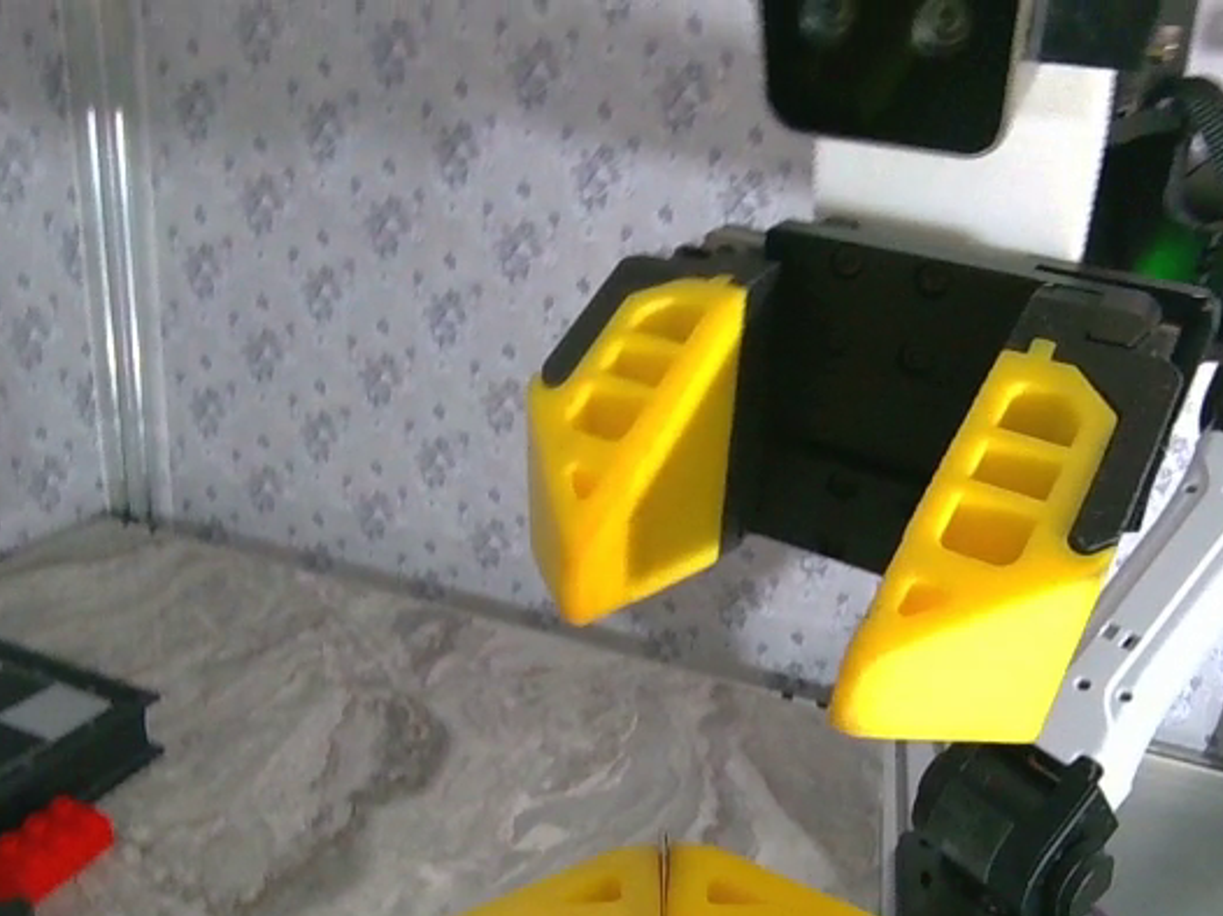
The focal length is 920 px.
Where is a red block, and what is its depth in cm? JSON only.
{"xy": [33, 859], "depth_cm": 44.3}
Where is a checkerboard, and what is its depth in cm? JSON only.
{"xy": [1, 726], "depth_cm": 49.7}
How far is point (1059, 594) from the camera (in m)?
0.12
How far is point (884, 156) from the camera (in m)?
0.17
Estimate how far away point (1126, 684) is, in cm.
41.4
